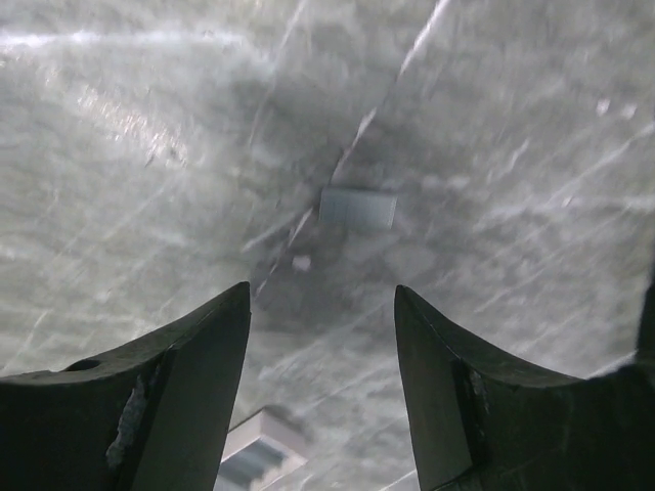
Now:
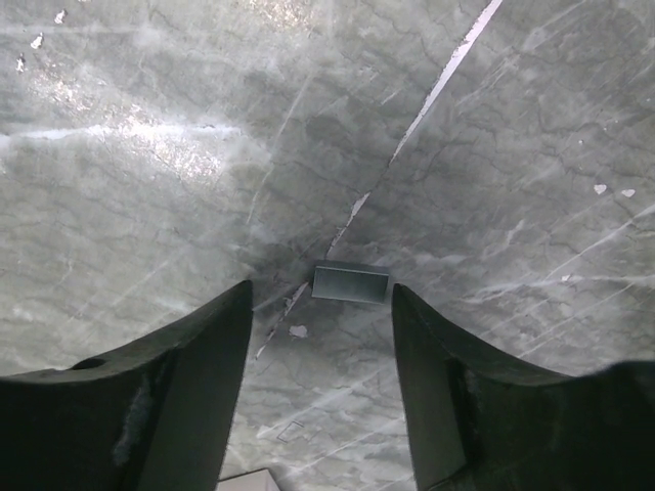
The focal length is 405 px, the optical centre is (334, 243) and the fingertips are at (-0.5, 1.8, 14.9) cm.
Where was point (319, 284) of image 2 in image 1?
[324, 212]
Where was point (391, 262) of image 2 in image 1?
[397, 185]
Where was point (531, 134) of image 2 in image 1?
[539, 47]
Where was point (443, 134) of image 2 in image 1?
[452, 46]
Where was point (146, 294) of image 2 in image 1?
[141, 225]
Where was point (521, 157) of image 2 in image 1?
[528, 71]
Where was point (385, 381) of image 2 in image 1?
[389, 313]
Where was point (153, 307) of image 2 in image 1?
[148, 240]
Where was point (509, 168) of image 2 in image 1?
[516, 83]
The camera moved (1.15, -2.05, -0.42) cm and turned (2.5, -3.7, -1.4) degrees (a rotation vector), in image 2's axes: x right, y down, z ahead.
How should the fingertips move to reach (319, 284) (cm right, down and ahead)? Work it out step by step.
Same point in image 1: (324, 212)
Lens distortion: small
With the camera's turn undone = (324, 212) rotated by (-2.5, 3.7, 1.4) degrees = (351, 230)
Disparity in y = 230 − 284 = -54 px
Pixels from centre = 230 − 243 = -13 px
Depth = (focal length × move down − pixels from centre × move ahead) / disparity = (405 × (-2.05) − (-13) × (-0.42)) / (-54) = (-830.25 − 5.46) / (-54) = -835.71 / (-54) = 15.5 cm
Right of the camera = (x − centre x) × depth / focal length = (319 − 334) × 15.5 / 405 = -0.6 cm
Down from the camera = (y − centre y) × depth / focal length = (284 − 243) × 15.5 / 405 = 1.6 cm
From the fingertips = (right, down, depth) − fingertips = (-0.6, 1.6, 15.5) − (-0.5, 1.8, 14.9) = (-0.1, -0.2, 0.6) cm
Would closing now pinch that exact spot? maybe
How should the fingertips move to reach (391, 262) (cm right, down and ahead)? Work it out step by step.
Same point in image 1: (397, 185)
Lens distortion: small
With the camera's turn undone = (397, 185) rotated by (-2.5, 3.7, 1.4) degrees = (425, 204)
Disparity in y = 204 − 262 = -58 px
Pixels from centre = 204 − 243 = -39 px
Depth = (focal length × move down − pixels from centre × move ahead) / disparity = (405 × (-2.05) − (-39) × (-0.42)) / (-58) = (-830.25 − 16.38) / (-58) = -846.63 / (-58) = 14.6 cm
Right of the camera = (x − centre x) × depth / focal length = (391 − 334) × 14.6 / 405 = 2.1 cm
Down from the camera = (y − centre y) × depth / focal length = (262 − 243) × 14.6 / 405 = 0.7 cm
From the fingertips = (right, down, depth) − fingertips = (2.1, 0.7, 14.6) − (-0.5, 1.8, 14.9) = (2.6, -1.1, -0.3) cm
Would closing now pinch that exact spot? maybe
